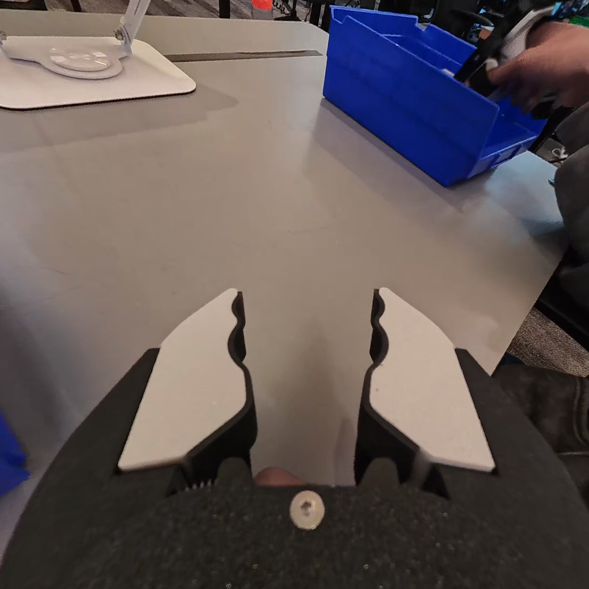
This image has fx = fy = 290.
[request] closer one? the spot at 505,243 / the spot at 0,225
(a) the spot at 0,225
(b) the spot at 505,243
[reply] (a)
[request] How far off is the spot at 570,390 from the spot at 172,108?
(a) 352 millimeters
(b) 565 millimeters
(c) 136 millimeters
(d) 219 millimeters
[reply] (b)
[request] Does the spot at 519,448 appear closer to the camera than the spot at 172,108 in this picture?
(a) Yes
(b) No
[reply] (a)
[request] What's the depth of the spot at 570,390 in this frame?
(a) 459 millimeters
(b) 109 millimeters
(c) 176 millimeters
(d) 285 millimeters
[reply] (d)
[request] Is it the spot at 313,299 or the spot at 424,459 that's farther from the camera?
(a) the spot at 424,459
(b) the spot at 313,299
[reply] (b)
